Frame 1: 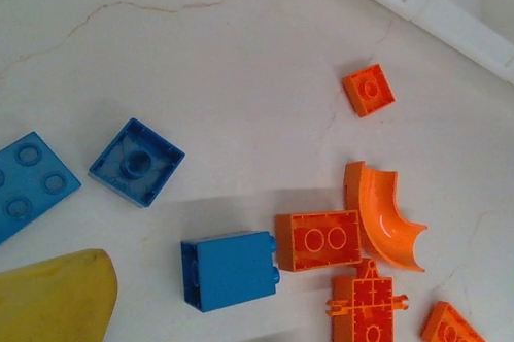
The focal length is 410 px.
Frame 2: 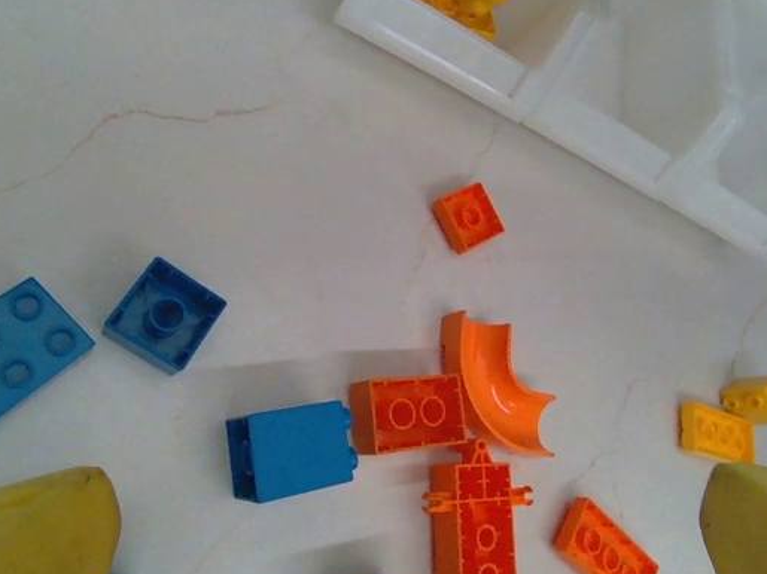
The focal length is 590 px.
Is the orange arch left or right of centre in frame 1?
right
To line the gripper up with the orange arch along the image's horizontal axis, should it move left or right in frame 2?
right
